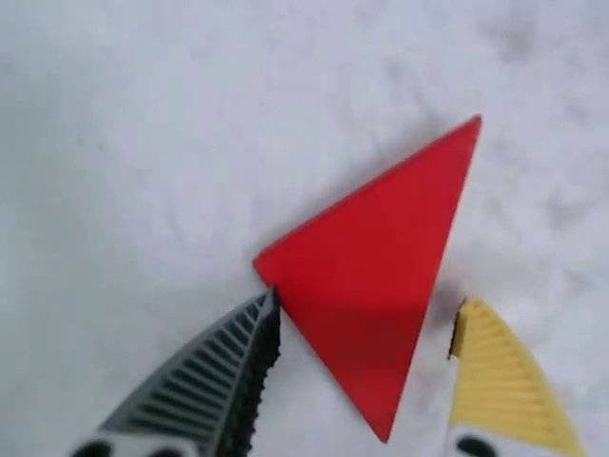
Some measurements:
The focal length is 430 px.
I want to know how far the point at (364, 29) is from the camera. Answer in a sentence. Along the camera's viewing axis, the point at (364, 29) is 4.2 inches out.
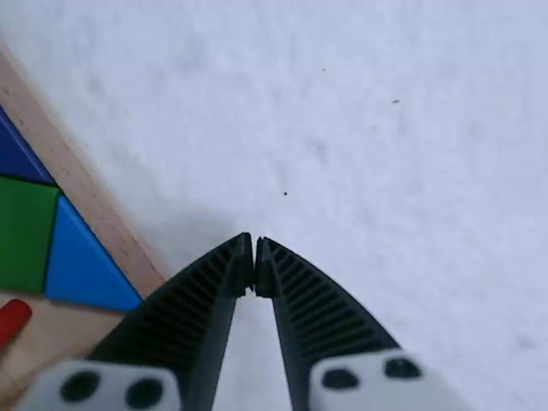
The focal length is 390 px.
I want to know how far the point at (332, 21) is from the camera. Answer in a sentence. Along the camera's viewing axis, the point at (332, 21) is 5.6 inches out.
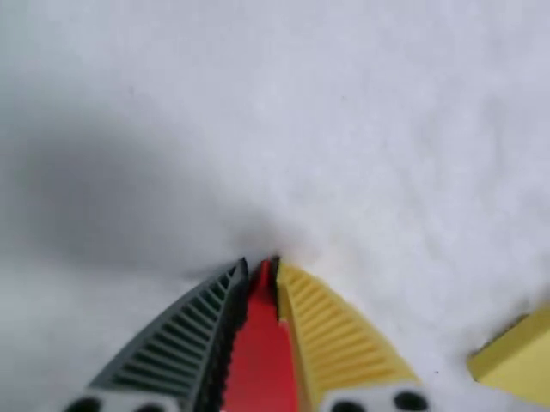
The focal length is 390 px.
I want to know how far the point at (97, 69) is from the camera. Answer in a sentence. Along the camera's viewing axis, the point at (97, 69) is 3.1 inches out.
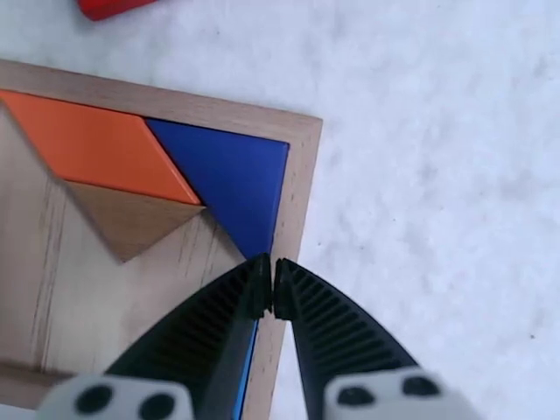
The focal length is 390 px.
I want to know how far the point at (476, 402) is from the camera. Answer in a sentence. Along the camera's viewing axis, the point at (476, 402) is 6.1 inches out.
